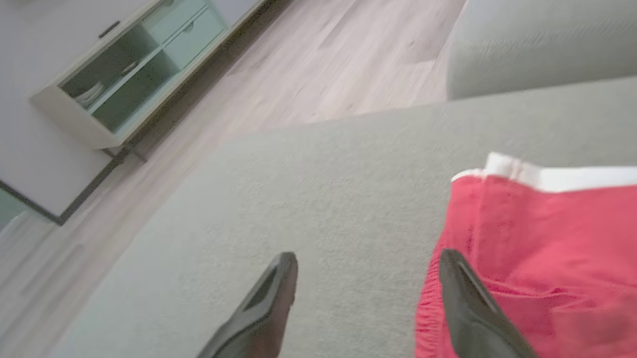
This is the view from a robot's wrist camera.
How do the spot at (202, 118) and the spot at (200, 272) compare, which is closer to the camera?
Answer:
The spot at (200, 272).
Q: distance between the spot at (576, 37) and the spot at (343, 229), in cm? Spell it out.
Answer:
Thirty-eight centimetres.
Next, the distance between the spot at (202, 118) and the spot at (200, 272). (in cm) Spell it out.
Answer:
One hundred eighty-two centimetres.
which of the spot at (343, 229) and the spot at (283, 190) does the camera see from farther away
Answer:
The spot at (283, 190).
